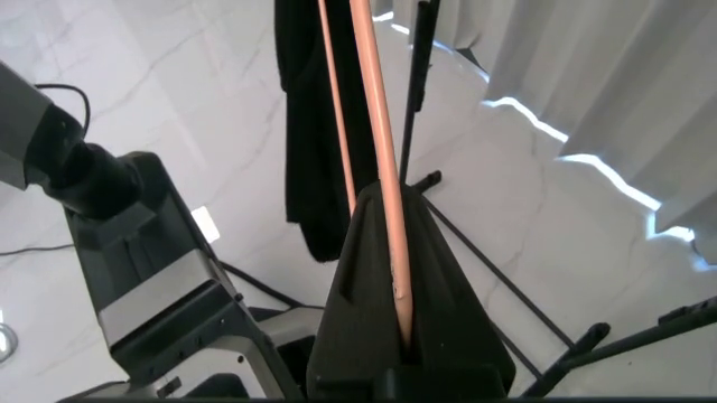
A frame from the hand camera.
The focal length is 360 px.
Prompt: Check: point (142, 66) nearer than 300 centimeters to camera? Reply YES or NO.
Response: YES

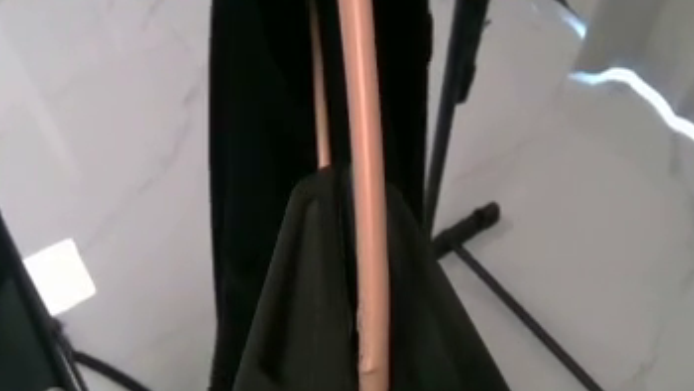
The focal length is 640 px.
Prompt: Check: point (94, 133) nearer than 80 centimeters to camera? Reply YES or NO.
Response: NO

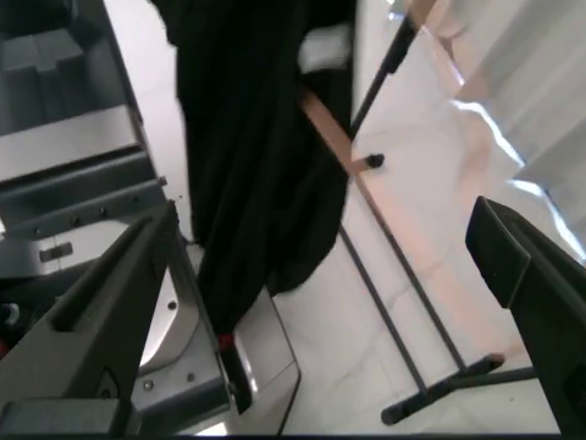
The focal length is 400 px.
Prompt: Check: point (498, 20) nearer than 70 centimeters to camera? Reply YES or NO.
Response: NO

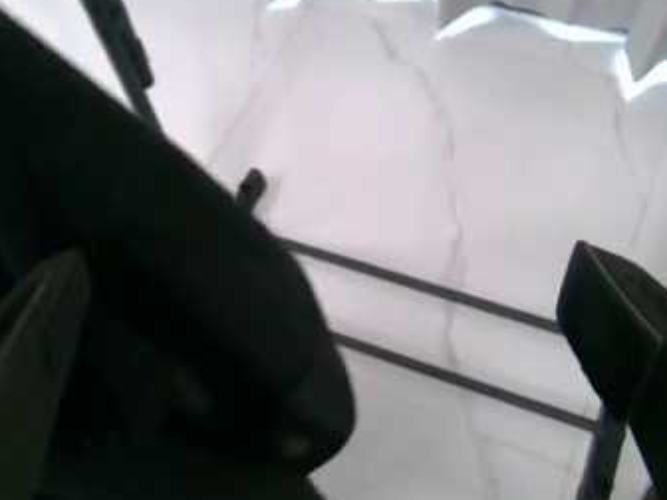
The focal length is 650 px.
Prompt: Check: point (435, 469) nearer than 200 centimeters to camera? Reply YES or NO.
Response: YES

